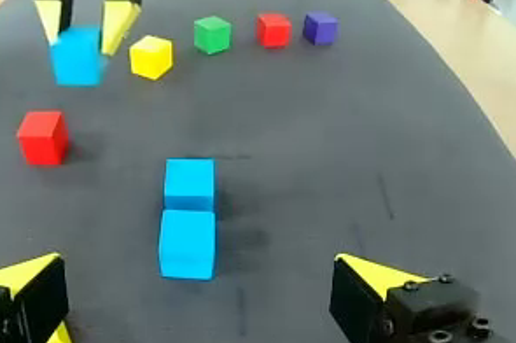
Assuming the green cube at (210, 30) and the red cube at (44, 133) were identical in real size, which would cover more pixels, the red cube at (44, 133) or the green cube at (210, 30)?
the red cube

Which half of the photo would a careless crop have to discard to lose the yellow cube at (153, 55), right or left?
left

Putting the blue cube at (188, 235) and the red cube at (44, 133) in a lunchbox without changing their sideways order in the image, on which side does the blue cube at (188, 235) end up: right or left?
right

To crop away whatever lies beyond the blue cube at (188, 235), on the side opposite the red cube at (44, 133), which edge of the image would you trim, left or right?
right

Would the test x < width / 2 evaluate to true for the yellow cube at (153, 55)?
yes

